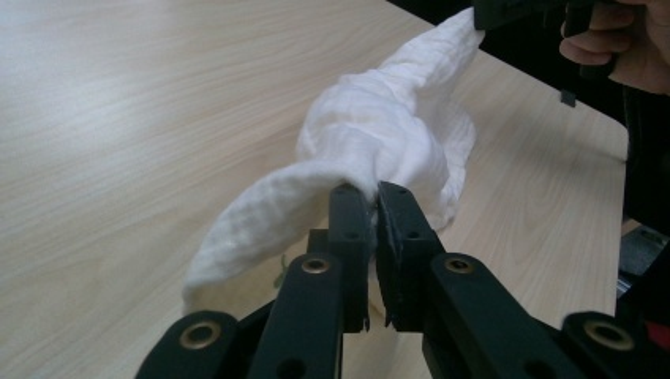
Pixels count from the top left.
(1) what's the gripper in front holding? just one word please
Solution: cloth
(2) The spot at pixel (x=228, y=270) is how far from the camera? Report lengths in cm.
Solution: 12.6
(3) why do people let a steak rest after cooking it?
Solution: resting helps the meat hold onto its juices when you cut it.
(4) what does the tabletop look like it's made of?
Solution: it looks like light wood, or something with a wood-grain finish.
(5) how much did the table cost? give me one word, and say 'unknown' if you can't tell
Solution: unknown
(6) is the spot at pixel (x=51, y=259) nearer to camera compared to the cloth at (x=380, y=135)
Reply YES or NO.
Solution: NO
